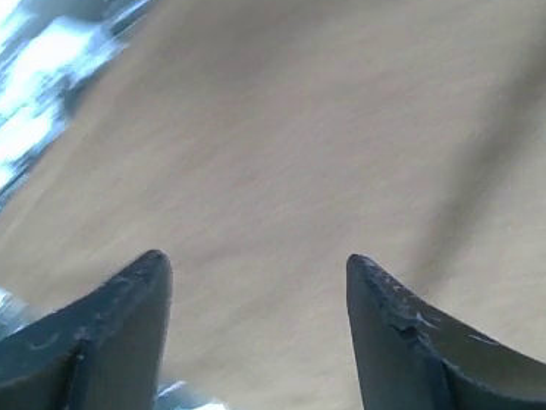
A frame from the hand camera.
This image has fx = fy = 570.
<question>Depth estimate for the spot at pixel (102, 118), please.</question>
<answer>By my estimate, the spot at pixel (102, 118) is 21 centimetres from the camera.</answer>
<question>what's the real distance the spot at pixel (416, 194) to the spot at pixel (144, 94)</question>
<answer>Taking depth into account, the spot at pixel (416, 194) and the spot at pixel (144, 94) are 12 centimetres apart.</answer>
<question>Judging from the image, how far is the spot at pixel (16, 6) from the spot at pixel (102, 118)?</question>
<answer>The spot at pixel (16, 6) and the spot at pixel (102, 118) sit about 5 centimetres from each other.</answer>
<question>Farther one, the spot at pixel (144, 94) or the spot at pixel (173, 325)?</question>
<answer>Of the spot at pixel (144, 94) and the spot at pixel (173, 325), the one farther from the camera is the spot at pixel (173, 325).</answer>
<question>Taking the spot at pixel (207, 19) as the reference, how far behind it is the spot at pixel (537, 296) in depth?</question>
<answer>The range offset of the spot at pixel (537, 296) beyond the spot at pixel (207, 19) is 8 centimetres.</answer>
<question>the depth at the spot at pixel (16, 6)?</question>
<answer>From the viewpoint of this photo, the spot at pixel (16, 6) is 18 centimetres away.</answer>
<question>Along the viewing direction, how far away is the spot at pixel (416, 194)?</question>
<answer>The spot at pixel (416, 194) is at a depth of 24 centimetres.</answer>
<question>What is the distance between the spot at pixel (173, 325) and the spot at pixel (207, 19), measured point to point?</question>
<answer>The distance separating the spot at pixel (173, 325) and the spot at pixel (207, 19) is roughly 13 centimetres.</answer>
